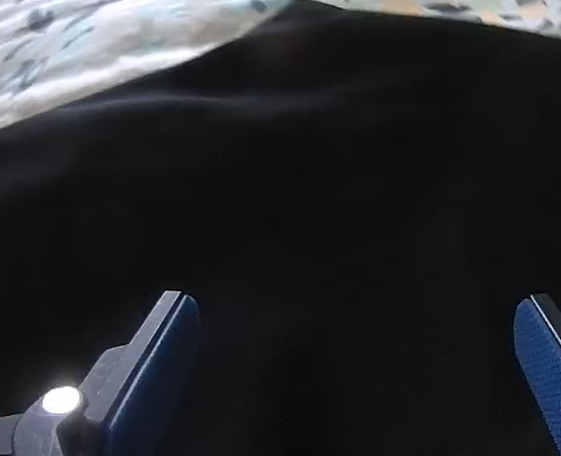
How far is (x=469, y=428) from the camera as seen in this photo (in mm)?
138

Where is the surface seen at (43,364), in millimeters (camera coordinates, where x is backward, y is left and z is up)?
(-158, 85, -50)

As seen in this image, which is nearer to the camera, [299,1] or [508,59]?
[508,59]

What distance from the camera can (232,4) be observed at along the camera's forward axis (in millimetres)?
324

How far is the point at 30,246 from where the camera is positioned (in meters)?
0.177

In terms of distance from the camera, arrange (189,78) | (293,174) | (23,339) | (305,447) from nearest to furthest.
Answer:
(305,447)
(23,339)
(293,174)
(189,78)

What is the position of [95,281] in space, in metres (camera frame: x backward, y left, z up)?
(-0.172, 0.068, -0.021)

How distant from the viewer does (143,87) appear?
0.760 feet

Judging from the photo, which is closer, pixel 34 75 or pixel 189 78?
pixel 189 78

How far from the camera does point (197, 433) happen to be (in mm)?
144

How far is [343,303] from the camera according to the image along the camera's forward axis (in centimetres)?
16.5

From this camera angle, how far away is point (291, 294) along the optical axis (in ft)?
0.554

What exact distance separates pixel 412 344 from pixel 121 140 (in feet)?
0.456

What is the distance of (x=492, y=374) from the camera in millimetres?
146

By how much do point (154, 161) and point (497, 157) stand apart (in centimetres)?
14.0

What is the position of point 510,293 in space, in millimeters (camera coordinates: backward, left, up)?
(-160, -80, -25)

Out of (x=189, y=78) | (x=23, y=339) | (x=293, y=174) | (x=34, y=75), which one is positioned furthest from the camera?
(x=34, y=75)

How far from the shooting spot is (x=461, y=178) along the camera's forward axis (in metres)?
0.185

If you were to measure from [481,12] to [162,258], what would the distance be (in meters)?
0.253

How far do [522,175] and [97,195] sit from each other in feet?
0.558

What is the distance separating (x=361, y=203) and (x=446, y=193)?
3.4 centimetres

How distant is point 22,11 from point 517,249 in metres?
0.467

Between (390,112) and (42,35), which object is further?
(42,35)
